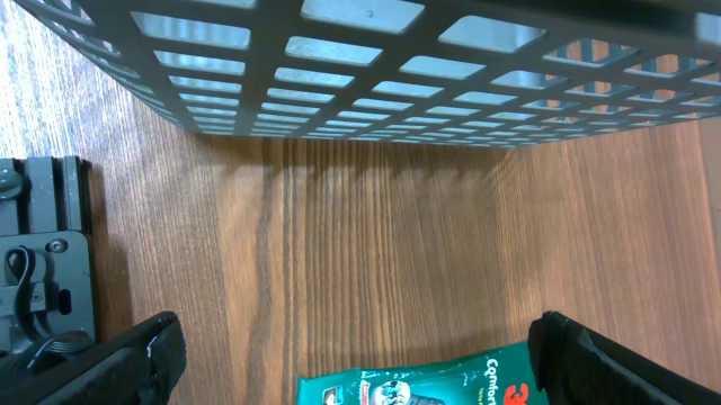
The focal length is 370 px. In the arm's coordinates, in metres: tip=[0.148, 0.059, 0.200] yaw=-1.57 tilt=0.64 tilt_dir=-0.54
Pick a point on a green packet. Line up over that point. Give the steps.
Green packet: at (487, 378)
Going straight down, the gripper lands at: (262, 264)
Gap right in the image ~ 0.207 m
Gap up in the image ~ -0.110 m
Image right, in the arm's axes = (cos(yaw), sin(yaw)) = (cos(-1.57), sin(-1.57)) = (0.001, -1.000)
Image up, in the arm's axes = (-sin(yaw), cos(yaw)) = (1.000, 0.001)
Move = gap right * image right + gap up * image up = 0.207 * (0.001, -1.000) + (-0.110) * (1.000, 0.001) = (-0.110, -0.207) m
Target = tip + move = (0.148, 0.059) + (-0.110, -0.207) = (0.038, -0.148) m
Length of the move = sqrt((-0.110)**2 + (-0.207)**2) = 0.234 m
Lined up before moving (within 0.02 m)? 0.234 >= 0.02, so no
